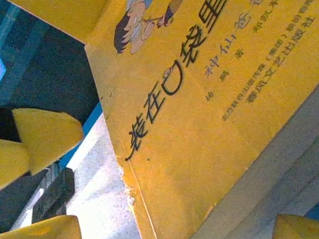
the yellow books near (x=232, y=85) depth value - 91 mm.
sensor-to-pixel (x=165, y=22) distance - 141 mm.
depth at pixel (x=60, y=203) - 625 mm.
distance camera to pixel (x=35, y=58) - 632 mm.
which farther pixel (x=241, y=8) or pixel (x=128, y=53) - Pixel (x=128, y=53).
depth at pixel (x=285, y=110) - 73 mm.
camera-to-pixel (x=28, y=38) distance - 608 mm.
